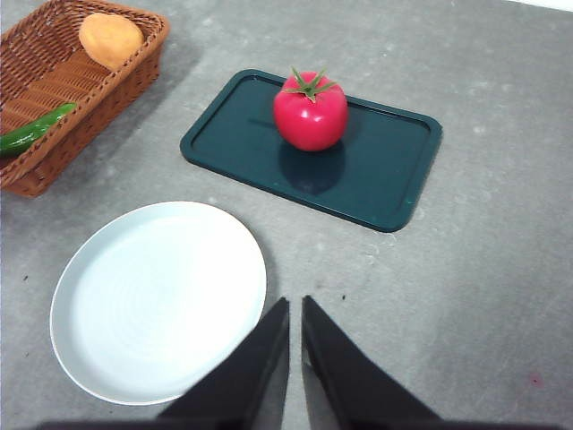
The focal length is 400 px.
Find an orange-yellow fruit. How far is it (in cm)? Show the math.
Location: (110, 40)
Opposite edges: (89, 56), (127, 19)
Apparent size = √((127 - 89)² + (56 - 19)²) = 53 px
True size ≈ 6.4 cm
Distance = focal length · true size / apparent size = 400 · 6.4 / 53 = 48.3 cm
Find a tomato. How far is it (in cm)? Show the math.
Location: (311, 111)
Opposite edges: (310, 72), (310, 150)
Apparent size = 150 - 72 = 78 px
True size ≈ 8.2 cm
Distance = focal length · true size / apparent size = 400 · 8.2 / 78 = 42.1 cm
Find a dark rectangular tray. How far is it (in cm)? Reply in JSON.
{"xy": [385, 171], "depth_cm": 42.8}
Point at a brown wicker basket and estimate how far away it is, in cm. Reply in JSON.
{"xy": [54, 90], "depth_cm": 52.7}
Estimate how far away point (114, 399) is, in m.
0.303
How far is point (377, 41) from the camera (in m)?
0.555
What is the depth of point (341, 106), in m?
0.408
